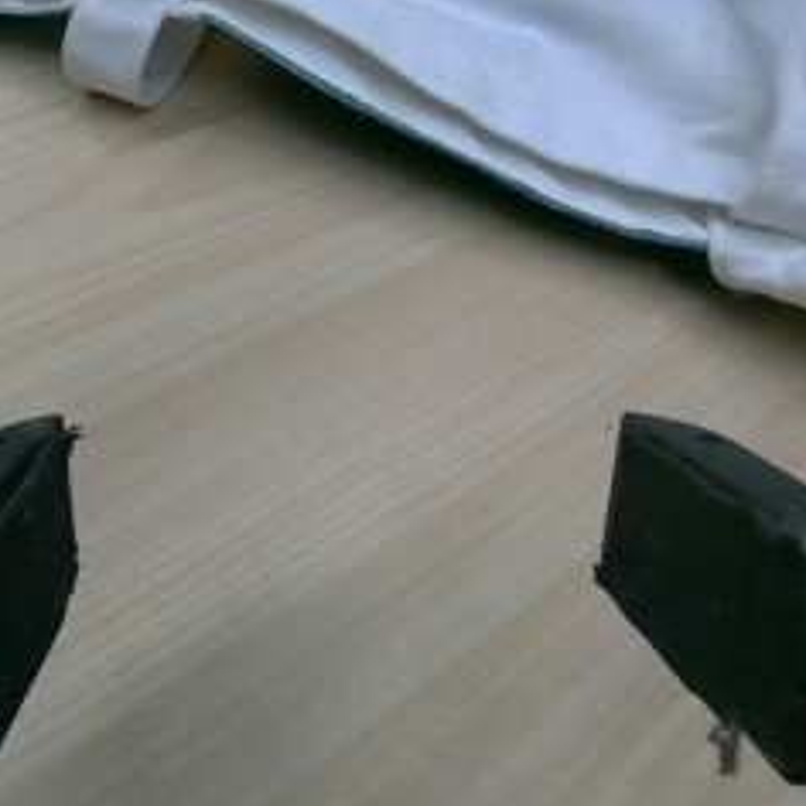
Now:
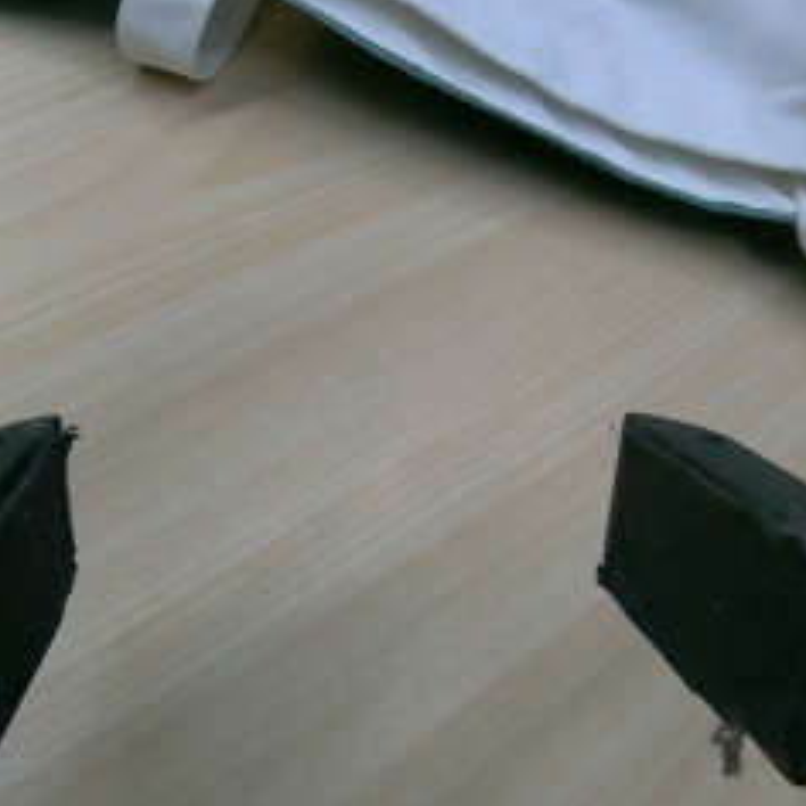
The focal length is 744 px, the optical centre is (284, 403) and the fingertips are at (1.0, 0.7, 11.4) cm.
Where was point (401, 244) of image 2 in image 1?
[336, 267]
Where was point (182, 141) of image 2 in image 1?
[127, 165]
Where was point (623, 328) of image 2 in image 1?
[547, 349]
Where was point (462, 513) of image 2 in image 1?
[389, 529]
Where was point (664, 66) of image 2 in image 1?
[587, 100]
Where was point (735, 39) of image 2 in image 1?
[654, 76]
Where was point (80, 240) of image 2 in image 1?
[22, 261]
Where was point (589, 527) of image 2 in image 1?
[510, 539]
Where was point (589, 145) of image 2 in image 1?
[516, 173]
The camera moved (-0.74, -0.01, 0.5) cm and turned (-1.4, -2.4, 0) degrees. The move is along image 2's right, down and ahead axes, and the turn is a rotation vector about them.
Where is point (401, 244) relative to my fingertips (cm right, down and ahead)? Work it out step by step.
In image 1: (336, 267)
Lens distortion: small
Without the rotation = (336, 267) rotated by (1.4, 2.4, 0) degrees = (368, 248)
Shift in x = 368 − 401 = -33 px
Pixels from centre = 368 − 284 = 84 px
Depth = (focal length × move right − pixels from centre × move ahead) ÷ shift = (744 × (-0.74) − 84 × 0.5) ÷ (-33) = (-550.56 − 42) ÷ (-33) = -592.56 ÷ (-33) = 18.0 cm
Right of the camera = (x − centre x) × depth ÷ focal length = (401 − 284) × 18.0 ÷ 744 = 2.8 cm
Down from the camera = (y − centre y) × depth ÷ focal length = (244 − 403) × 18.0 ÷ 744 = -3.8 cm
Offset = (right, down, depth) − fingertips = (2.8, -3.8, 18.0) − (1.0, 0.7, 11.4) = (1.8, -4.5, 6.6) cm
Between the fingers? no
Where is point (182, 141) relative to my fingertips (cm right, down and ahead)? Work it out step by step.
In image 1: (127, 165)
Lens distortion: small
Without the rotation = (127, 165) rotated by (1.4, 2.4, 0) degrees = (158, 147)
Shift in x = 158 − 182 = -24 px
Pixels from centre = 158 − 284 = -126 px
Depth = (focal length × move right − pixels from centre × move ahead) ÷ shift = (744 × (-0.74) − (-126) × 0.5) ÷ (-24) = (-550.56 − (-63)) ÷ (-24) = -487.56 ÷ (-24) = 20.3 cm
Right of the camera = (x − centre x) × depth ÷ focal length = (182 − 284) × 20.3 ÷ 744 = -2.8 cm
Down from the camera = (y − centre y) × depth ÷ focal length = (141 − 403) × 20.3 ÷ 744 = -7.1 cm
Offset = (right, down, depth) − fingertips = (-2.8, -7.1, 20.3) − (1.0, 0.7, 11.4) = (-3.8, -7.8, 8.9) cm
Between the fingers? no
